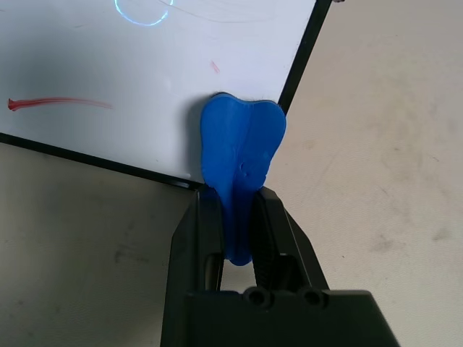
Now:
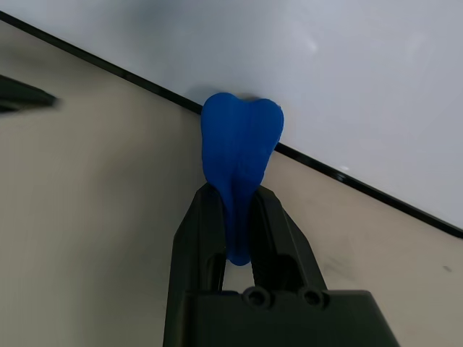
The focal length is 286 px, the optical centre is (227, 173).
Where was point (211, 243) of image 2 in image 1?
on the gripper
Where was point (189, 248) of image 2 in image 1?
on the gripper
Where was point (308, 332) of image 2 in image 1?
on the gripper
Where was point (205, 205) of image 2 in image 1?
on the gripper
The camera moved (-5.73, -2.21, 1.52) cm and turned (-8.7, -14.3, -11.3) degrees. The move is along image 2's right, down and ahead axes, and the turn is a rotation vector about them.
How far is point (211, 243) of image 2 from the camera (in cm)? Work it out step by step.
Same point in image 1: it moves with the camera, so can't triangulate
Depth by eye ≈ 8.6 cm
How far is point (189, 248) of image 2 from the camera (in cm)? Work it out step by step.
Same point in image 1: it moves with the camera, so can't triangulate
Depth by eye ≈ 8.7 cm
